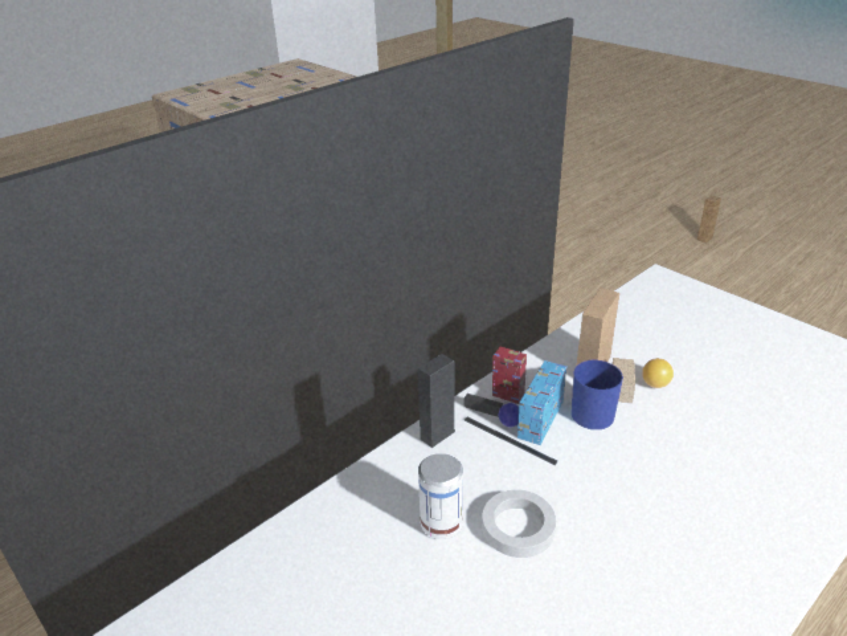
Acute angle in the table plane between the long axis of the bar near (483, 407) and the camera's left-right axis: 26°
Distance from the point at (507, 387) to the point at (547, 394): 0.115 metres
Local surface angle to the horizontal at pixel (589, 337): 90°
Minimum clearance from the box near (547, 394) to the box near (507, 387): 0.031 metres
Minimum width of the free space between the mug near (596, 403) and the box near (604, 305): 0.021 metres
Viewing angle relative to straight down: 56°
